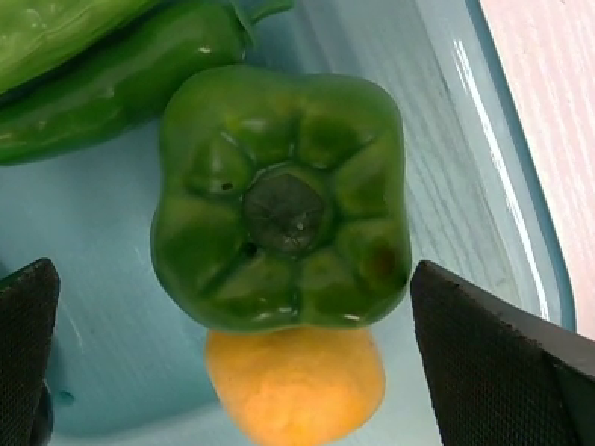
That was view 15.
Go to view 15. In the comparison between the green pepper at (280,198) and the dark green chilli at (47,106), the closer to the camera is the green pepper.
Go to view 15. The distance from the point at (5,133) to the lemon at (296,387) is 13.4 cm.
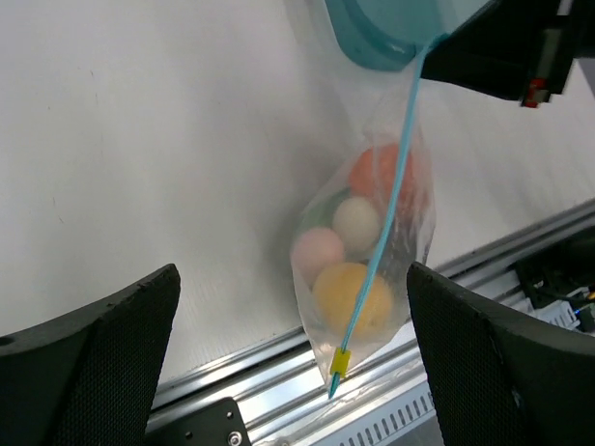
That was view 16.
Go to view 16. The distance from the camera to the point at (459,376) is 10.3 cm.
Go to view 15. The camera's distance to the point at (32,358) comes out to 13.1 cm.
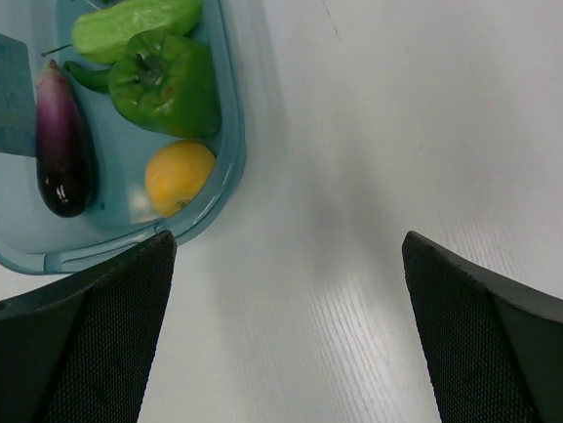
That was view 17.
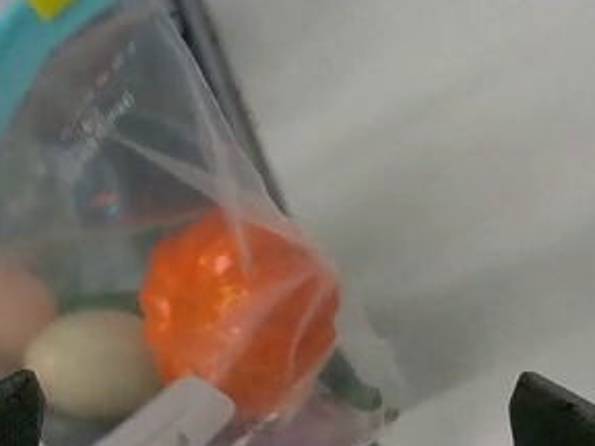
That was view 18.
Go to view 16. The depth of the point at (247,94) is 44.0 cm.
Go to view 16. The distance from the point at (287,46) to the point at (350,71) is 8.8 cm.
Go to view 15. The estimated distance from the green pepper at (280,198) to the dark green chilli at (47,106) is 9.8 cm.
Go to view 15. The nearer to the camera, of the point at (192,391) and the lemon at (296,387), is the lemon at (296,387).
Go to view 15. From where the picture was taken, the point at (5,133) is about 19.8 cm away.
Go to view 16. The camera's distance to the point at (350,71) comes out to 49.6 cm.
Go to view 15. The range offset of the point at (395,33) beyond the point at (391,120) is 7.0 cm.
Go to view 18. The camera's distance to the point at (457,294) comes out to 45.0 cm.
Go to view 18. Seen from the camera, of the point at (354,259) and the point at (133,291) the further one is the point at (354,259).
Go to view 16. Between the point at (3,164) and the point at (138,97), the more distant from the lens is the point at (138,97).
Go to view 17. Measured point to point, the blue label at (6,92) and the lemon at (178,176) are 21.5 cm apart.
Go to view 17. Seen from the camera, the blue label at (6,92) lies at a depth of 36.5 cm.
